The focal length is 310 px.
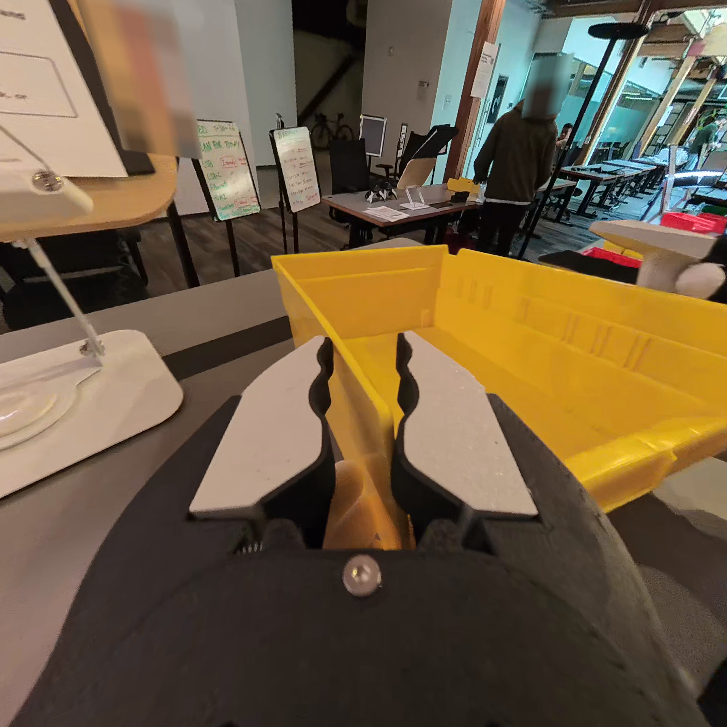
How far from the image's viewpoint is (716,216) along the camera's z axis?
249.0cm

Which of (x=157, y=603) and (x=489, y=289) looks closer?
(x=157, y=603)

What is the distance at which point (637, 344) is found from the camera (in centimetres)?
19.5

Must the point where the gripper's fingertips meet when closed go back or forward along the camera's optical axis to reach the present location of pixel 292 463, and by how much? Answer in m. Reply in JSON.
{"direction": "back", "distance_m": 0.071}

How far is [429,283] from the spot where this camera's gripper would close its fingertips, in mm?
240

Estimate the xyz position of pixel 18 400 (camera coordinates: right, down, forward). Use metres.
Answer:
(-0.292, 0.031, 0.258)

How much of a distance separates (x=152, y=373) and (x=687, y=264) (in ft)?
1.419

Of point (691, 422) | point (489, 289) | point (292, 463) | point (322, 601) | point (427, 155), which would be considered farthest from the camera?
point (427, 155)

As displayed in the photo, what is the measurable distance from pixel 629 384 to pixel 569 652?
0.218 metres

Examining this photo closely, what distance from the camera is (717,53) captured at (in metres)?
4.773

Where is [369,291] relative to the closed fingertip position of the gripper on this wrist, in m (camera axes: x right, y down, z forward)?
(0.006, -0.068, 0.189)

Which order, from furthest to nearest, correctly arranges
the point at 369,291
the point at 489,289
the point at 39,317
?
the point at 39,317 > the point at 369,291 > the point at 489,289

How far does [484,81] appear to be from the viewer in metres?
3.464

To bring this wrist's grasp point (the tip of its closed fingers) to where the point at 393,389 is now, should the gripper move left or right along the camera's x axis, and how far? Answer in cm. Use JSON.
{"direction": "right", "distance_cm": 2.5}

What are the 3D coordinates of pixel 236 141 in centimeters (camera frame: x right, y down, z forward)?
(-50.7, -88.8, 121.8)

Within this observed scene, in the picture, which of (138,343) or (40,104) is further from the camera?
(138,343)

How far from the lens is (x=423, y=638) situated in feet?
0.139

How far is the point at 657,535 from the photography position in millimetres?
227

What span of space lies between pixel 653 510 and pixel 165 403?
41.8cm

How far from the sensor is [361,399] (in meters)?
0.119

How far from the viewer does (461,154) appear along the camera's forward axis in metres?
3.830

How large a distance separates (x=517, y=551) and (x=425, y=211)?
104.98 inches

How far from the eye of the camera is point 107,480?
8.79 inches

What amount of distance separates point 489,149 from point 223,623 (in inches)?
121.73

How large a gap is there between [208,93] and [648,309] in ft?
15.683

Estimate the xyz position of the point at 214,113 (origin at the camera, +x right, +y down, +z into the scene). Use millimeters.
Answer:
(-1726, -2898, 3534)

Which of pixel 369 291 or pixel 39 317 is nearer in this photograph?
pixel 369 291
